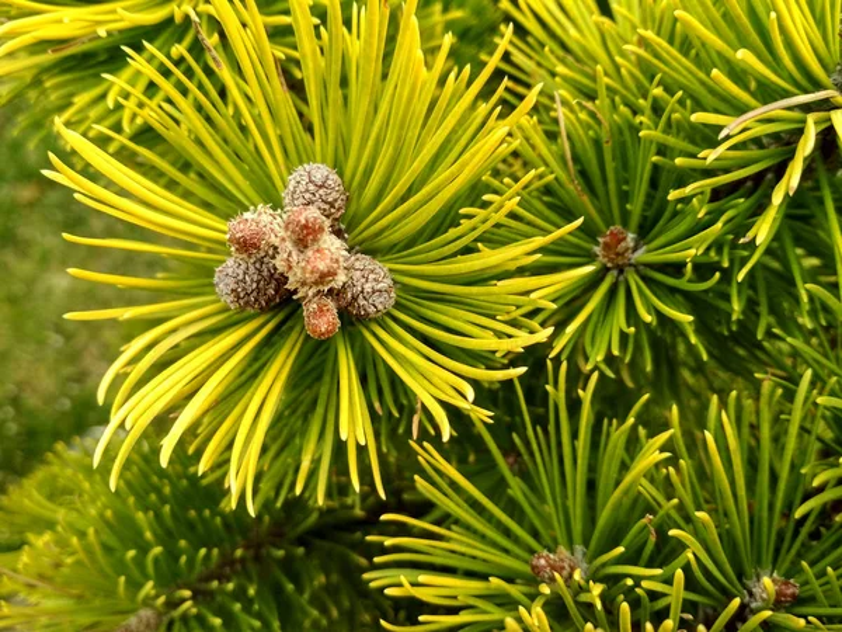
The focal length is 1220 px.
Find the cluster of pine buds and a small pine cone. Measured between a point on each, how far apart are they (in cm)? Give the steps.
Cluster of pine buds: at (303, 257), depth ≈ 18.5 cm
Small pine cone: at (250, 284), depth ≈ 19.3 cm
Difference across the image ≈ 1.0 cm
Depth difference = 19.3 − 18.5 = 0.8 cm
Total distance = √(difference across the image² + depth difference²) = √(1.0² + 0.8²) = 1.3 cm
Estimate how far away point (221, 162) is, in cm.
19.8
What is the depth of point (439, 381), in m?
0.188
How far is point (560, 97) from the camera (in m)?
0.234
